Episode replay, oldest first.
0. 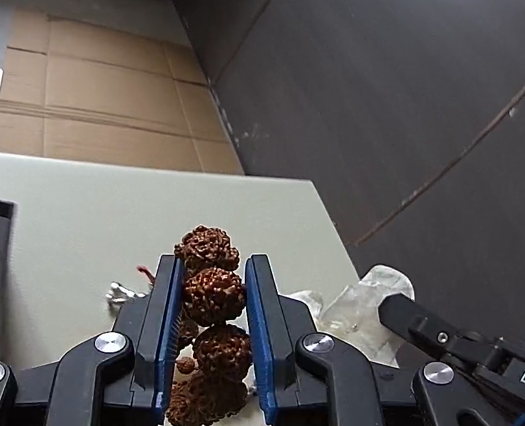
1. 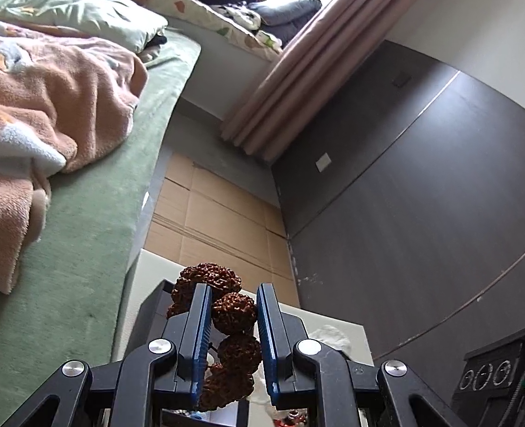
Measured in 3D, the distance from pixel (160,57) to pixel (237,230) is 77.1 cm.
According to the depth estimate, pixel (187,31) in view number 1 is 132.8 cm from the camera.
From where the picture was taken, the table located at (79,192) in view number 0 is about 28.5 cm away.
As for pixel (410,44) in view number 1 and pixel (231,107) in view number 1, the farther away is pixel (231,107) in view number 1.
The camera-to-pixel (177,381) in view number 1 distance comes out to 6.9 cm.
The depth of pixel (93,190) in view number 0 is 29.4 cm.
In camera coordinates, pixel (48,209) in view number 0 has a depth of 26.1 cm.
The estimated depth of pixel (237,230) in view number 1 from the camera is 124.7 cm.
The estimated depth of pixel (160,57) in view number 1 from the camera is 80.1 cm.
